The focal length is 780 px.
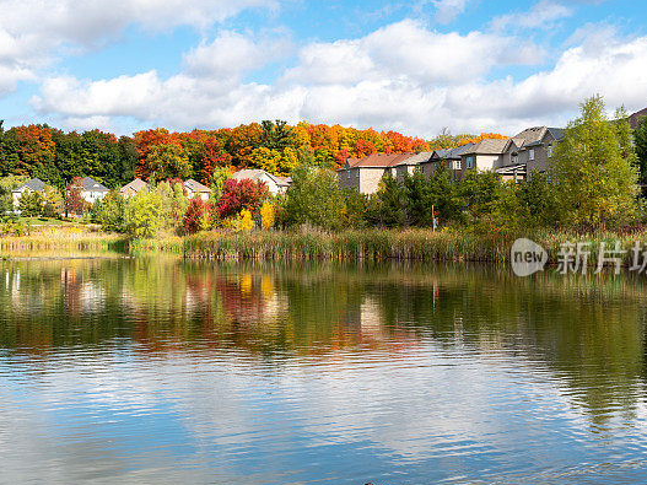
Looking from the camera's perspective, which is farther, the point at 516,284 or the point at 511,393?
the point at 516,284

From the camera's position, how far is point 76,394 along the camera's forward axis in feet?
49.0

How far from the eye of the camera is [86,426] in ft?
41.4

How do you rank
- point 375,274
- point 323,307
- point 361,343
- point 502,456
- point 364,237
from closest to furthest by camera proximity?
point 502,456, point 361,343, point 323,307, point 375,274, point 364,237

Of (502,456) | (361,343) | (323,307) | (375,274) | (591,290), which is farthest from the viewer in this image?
(375,274)

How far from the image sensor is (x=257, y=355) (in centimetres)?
1970

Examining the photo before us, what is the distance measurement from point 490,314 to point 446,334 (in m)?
4.99

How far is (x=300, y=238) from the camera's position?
225ft

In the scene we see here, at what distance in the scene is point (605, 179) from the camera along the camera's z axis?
59103mm

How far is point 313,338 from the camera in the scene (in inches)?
895

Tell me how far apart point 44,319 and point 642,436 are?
68.0ft

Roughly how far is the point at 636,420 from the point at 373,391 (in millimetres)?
4792

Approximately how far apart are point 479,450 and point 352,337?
38.3 ft

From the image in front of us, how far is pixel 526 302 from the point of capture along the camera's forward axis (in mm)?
31686

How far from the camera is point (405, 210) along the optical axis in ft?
256

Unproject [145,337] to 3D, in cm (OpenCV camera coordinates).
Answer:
(-523, 278, 2281)

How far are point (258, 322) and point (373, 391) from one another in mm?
11400

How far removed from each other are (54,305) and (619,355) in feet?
72.2

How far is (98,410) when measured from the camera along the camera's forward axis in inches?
538

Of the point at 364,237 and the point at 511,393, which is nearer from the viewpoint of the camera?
the point at 511,393

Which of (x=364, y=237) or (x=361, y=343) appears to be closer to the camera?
(x=361, y=343)

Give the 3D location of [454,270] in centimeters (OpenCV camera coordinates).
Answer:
(853, 185, 5139)

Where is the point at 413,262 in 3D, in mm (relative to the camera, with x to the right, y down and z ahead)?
(6904, 1530, 60902)
